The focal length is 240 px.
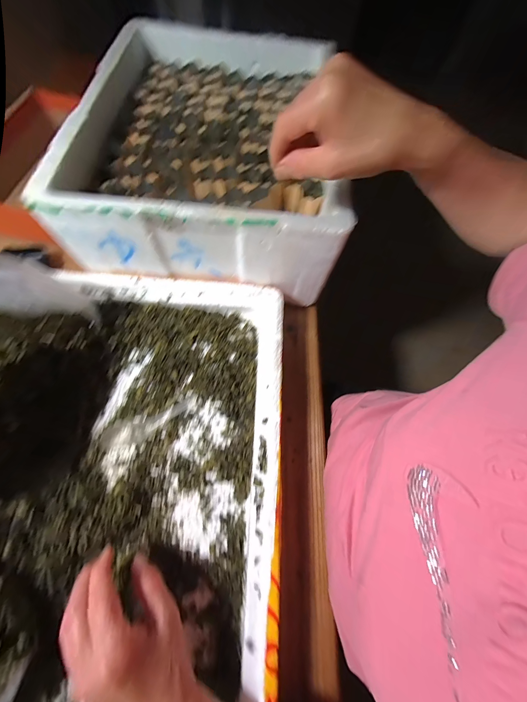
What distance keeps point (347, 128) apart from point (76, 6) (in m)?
1.666

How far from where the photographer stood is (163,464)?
296 millimetres

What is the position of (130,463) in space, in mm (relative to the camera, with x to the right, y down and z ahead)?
(-163, 139, 292)

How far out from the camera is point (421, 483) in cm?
17.4

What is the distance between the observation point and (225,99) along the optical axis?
0.409 meters

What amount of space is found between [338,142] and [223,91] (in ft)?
1.332

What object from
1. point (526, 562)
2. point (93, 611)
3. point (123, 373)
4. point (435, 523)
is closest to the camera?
point (526, 562)

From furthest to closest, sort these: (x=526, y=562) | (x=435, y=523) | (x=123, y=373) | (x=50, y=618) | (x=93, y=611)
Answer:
(x=123, y=373)
(x=50, y=618)
(x=93, y=611)
(x=435, y=523)
(x=526, y=562)

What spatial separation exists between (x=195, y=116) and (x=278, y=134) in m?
0.310

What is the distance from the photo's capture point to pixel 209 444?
0.309 meters

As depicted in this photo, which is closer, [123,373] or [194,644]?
[194,644]

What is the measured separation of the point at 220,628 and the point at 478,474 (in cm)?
28.7

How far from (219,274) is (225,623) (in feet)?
1.341

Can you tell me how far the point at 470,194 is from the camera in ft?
0.717

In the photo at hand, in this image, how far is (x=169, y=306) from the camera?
36.4 centimetres

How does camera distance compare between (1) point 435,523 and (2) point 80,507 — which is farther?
(2) point 80,507

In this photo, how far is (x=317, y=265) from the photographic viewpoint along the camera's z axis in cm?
31.9

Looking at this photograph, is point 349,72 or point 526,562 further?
point 349,72

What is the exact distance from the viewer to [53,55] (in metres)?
1.076

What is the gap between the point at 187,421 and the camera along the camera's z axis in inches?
12.47

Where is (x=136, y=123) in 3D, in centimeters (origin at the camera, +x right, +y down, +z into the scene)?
(-19.6, -35.3, 36.9)

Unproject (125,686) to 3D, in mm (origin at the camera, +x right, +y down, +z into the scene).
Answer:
(-98, 239, 169)

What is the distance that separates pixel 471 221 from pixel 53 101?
0.788 metres
